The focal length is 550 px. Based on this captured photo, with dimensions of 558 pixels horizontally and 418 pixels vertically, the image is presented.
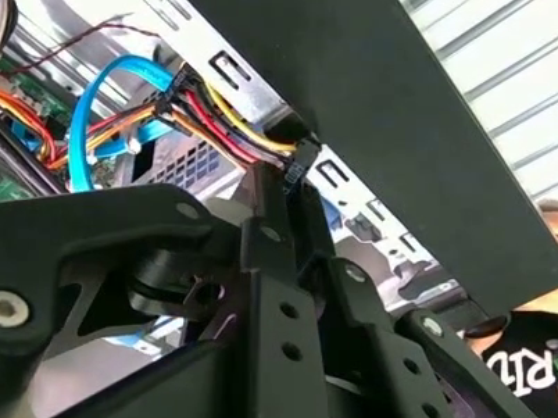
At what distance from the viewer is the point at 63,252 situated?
8.2 cm

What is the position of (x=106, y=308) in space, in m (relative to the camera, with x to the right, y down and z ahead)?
(-0.034, 0.020, 0.105)

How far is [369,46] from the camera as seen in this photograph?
13.6 cm

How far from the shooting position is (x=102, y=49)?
313 millimetres

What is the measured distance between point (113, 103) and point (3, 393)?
0.290m

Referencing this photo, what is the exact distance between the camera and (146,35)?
0.976 feet

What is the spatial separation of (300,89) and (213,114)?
34 mm

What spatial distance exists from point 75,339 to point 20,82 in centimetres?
25.3

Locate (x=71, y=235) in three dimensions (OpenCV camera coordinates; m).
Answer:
(-0.033, 0.004, 0.086)

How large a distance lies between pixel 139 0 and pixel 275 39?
0.033m

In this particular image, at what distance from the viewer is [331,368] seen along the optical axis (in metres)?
0.113

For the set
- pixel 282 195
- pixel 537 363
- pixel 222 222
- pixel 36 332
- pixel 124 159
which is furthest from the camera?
pixel 537 363

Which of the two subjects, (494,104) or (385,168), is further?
(494,104)

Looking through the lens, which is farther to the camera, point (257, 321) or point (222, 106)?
point (222, 106)

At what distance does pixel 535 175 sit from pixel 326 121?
31.9 centimetres

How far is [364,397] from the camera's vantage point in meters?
0.094

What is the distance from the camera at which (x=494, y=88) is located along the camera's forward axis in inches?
14.07

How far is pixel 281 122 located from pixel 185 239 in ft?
0.192

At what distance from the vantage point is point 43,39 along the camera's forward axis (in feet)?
0.993

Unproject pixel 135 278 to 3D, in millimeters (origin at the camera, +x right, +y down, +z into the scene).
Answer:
(-29, 14, 107)

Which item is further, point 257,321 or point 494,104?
point 494,104

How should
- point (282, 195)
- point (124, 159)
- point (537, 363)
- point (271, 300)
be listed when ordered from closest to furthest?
1. point (271, 300)
2. point (282, 195)
3. point (124, 159)
4. point (537, 363)

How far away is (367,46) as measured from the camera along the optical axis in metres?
0.136
